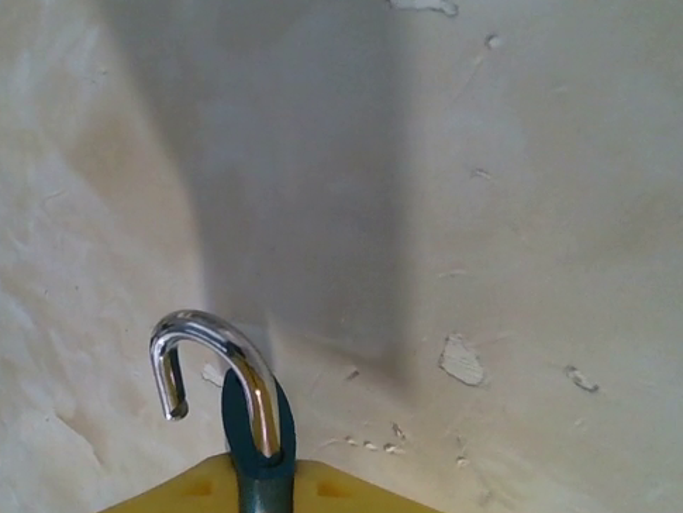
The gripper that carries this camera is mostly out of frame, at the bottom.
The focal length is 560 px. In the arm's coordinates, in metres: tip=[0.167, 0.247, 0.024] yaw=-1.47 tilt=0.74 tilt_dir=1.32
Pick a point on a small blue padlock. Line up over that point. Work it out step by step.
Small blue padlock: at (268, 493)
Where the gripper would land: (264, 490)
Offset right in the picture ~ 0.004 m
Offset up in the picture ~ 0.004 m
Picture right, in the arm's axes = (cos(yaw), sin(yaw)) = (cos(-1.47), sin(-1.47)) = (0.101, -0.995)
Picture up, in the arm's axes = (-sin(yaw), cos(yaw)) = (0.995, 0.101)
Move = offset right * picture right + offset up * picture up = 0.004 * (0.101, -0.995) + 0.004 * (0.995, 0.101) = (0.004, -0.004) m
Goal = tip + move = (0.167, 0.247) + (0.004, -0.004) = (0.171, 0.243) m
Distance to move = sqrt(0.004**2 + (-0.004)**2) = 0.006 m
Lined up already (within 0.02 m)? 0.006 < 0.02, so yes
